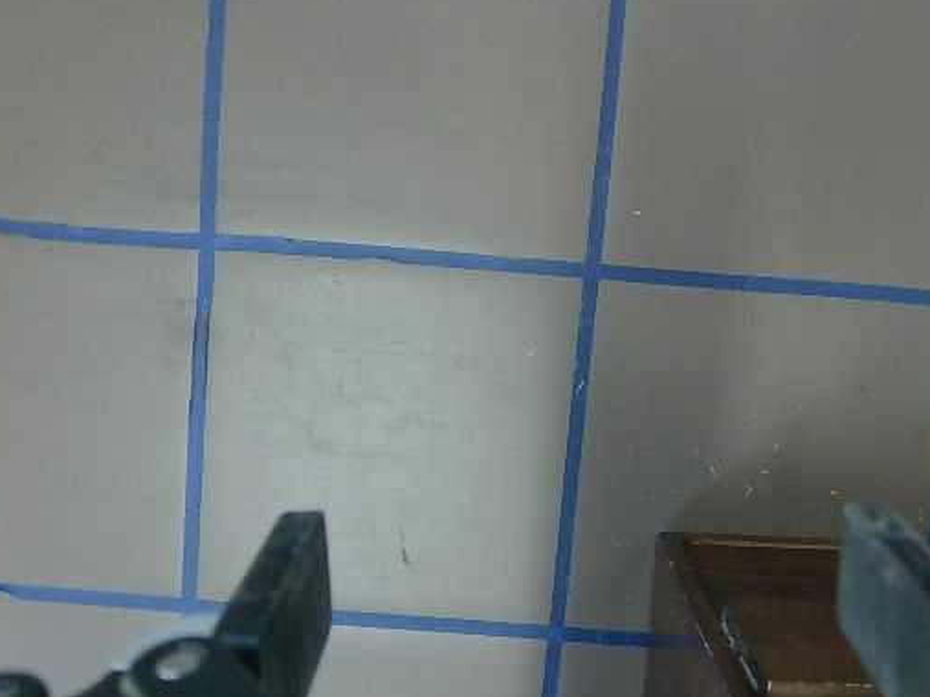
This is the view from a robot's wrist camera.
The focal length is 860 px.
<question>How far to the left or right of where the gripper is pointing is the case at 802,644?</question>
<answer>11.5 centimetres right</answer>
<question>Find the depth of the case at 802,644.</question>
<answer>40.3 centimetres</answer>
